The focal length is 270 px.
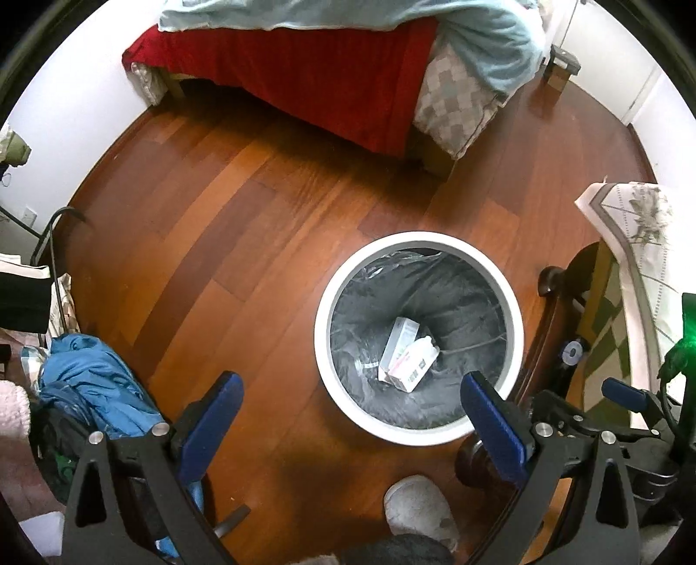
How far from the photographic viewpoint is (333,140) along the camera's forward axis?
0.711 meters

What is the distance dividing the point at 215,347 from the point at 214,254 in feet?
0.778

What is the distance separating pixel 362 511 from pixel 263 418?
301 millimetres

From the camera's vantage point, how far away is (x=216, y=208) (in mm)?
656

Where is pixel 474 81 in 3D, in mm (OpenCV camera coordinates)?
(207, -356, 300)

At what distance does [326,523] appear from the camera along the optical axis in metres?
0.427

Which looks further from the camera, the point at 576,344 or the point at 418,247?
the point at 576,344

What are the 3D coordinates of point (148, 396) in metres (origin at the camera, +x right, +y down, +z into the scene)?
(-0.504, 0.254, 0.487)

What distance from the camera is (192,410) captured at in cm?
7.6

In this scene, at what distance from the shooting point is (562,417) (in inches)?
4.46

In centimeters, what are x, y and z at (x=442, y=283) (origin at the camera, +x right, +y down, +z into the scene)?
(13.5, -1.7, 37.7)

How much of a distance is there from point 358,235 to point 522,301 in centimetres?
43.5

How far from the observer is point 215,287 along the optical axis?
589mm

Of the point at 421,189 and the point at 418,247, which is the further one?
the point at 421,189

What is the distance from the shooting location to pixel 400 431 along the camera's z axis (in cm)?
25.0

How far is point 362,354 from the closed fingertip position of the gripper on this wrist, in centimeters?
38.1

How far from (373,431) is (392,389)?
219mm

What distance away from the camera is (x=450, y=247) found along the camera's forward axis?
0.309m

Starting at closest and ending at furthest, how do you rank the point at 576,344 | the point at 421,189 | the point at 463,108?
the point at 463,108 < the point at 576,344 < the point at 421,189

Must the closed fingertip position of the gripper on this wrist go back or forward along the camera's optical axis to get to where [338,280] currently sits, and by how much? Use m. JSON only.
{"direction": "forward", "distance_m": 0.167}

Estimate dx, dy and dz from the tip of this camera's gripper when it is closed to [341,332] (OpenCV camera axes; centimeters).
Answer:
(-1.2, 1.5, 21.5)

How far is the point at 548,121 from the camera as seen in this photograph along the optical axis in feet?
2.558

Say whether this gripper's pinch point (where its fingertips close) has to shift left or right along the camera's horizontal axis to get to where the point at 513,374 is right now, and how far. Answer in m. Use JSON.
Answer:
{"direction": "right", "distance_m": 0.191}

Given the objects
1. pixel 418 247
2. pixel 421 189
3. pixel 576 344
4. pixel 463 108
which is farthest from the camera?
pixel 421 189

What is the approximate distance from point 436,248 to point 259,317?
410mm

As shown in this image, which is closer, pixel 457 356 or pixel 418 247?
pixel 418 247

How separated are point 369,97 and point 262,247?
1.411 feet
